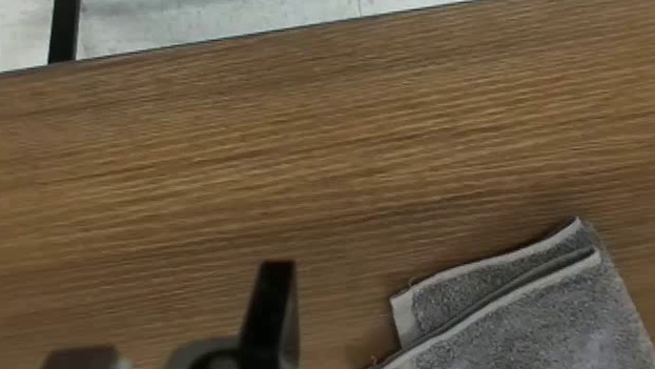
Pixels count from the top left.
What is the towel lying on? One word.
Table

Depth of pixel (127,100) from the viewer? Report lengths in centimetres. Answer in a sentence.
The camera sees pixel (127,100) at a depth of 43.1 cm.

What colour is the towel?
The towel is grey.

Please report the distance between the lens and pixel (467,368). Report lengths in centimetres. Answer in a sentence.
In this image, the depth of pixel (467,368) is roughly 46.5 cm.

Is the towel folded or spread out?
Folded

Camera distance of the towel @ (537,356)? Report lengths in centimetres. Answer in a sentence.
From the lens, the towel @ (537,356) is about 46.4 cm away.

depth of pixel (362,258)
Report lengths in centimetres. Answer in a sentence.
The camera sees pixel (362,258) at a depth of 45.8 cm.

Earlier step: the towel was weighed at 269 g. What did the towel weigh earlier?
269 g

